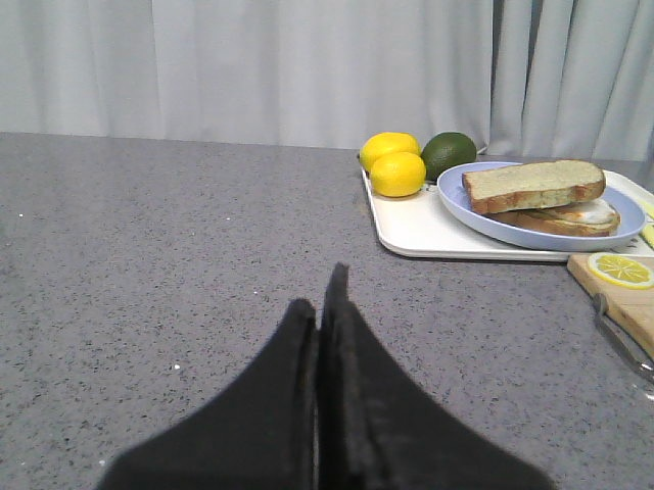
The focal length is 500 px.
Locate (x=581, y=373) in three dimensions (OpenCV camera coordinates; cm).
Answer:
(18.3, 10.8, 36.3)

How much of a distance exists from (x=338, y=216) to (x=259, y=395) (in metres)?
0.505

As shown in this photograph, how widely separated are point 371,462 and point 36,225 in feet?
1.823

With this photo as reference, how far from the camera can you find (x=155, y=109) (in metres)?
0.780

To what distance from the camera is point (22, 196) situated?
0.587 meters

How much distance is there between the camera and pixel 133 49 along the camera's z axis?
2.426ft

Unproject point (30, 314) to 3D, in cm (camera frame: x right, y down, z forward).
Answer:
(-23.1, 7.2, 39.2)

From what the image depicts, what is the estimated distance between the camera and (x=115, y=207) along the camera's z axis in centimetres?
57.2

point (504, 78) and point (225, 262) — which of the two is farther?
point (504, 78)

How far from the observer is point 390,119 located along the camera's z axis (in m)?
0.806

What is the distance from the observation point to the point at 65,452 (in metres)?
0.284

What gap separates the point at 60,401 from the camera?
31.6 cm

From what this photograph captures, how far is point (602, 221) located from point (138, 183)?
0.541 m

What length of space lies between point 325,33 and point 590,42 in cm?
39.4

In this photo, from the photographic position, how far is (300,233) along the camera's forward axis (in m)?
0.539

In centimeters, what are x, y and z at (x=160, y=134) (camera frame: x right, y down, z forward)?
(-26.5, -14.0, 79.8)

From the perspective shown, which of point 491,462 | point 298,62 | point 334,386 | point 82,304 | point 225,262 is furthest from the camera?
point 298,62

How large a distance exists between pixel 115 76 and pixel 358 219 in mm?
450

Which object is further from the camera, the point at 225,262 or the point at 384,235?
the point at 384,235

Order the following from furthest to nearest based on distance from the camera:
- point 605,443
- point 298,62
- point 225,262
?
point 298,62 > point 225,262 > point 605,443

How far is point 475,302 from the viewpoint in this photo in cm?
43.6

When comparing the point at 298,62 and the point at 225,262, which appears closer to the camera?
the point at 225,262

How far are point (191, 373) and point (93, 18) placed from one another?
0.595 metres
